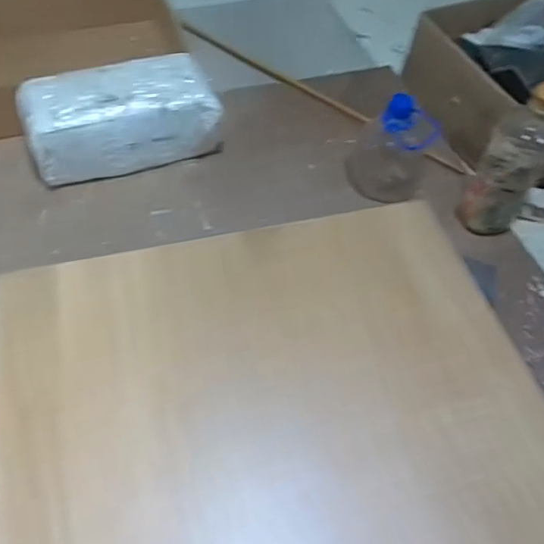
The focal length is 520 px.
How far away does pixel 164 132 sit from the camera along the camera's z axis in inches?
27.67

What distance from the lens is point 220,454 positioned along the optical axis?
36.0 centimetres

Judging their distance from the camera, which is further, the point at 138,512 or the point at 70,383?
the point at 70,383

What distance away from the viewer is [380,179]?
73.8 centimetres

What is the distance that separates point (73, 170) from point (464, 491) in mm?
586

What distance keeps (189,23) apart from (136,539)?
38.55 inches

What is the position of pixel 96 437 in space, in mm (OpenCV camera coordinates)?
(-122, 116, 358)

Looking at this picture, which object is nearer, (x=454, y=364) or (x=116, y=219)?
(x=454, y=364)

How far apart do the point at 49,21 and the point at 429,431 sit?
33.79 inches

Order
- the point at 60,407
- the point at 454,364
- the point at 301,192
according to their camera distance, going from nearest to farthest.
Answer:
the point at 60,407
the point at 454,364
the point at 301,192

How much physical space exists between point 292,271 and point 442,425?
180 millimetres

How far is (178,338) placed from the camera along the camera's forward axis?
423mm

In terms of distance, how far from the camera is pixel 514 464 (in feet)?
1.210

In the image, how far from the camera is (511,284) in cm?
65.4

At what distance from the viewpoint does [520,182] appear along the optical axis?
24.61 inches

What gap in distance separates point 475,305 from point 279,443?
0.694ft

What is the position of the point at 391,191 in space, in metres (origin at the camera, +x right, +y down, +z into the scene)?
(0.170, -0.114, 0.746)

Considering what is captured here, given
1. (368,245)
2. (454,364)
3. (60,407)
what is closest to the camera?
(60,407)

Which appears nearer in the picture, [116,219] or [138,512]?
[138,512]

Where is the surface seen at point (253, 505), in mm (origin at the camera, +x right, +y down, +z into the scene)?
(-12, 154, 337)

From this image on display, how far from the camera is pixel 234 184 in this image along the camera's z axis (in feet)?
2.731

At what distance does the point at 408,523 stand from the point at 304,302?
0.626ft

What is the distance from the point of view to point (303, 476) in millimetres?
351
